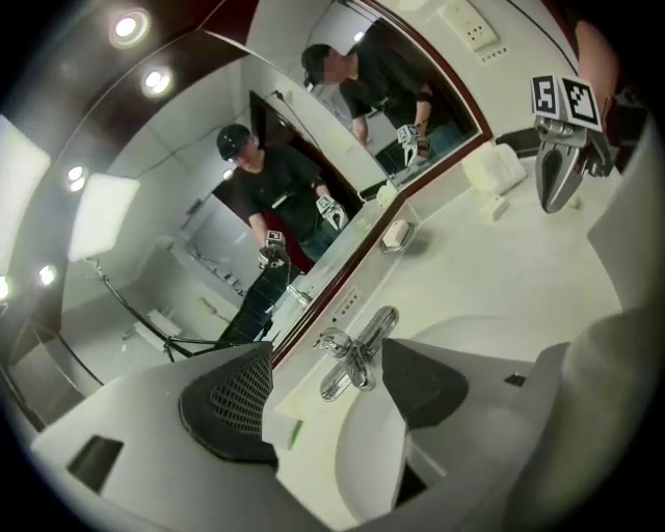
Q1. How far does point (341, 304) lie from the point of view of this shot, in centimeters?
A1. 40 cm

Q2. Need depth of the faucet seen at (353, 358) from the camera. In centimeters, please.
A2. 26 cm

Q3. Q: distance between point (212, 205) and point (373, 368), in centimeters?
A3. 255 cm

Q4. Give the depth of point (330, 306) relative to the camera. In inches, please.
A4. 15 in

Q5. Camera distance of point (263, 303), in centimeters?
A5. 235 cm

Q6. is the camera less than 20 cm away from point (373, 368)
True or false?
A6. False

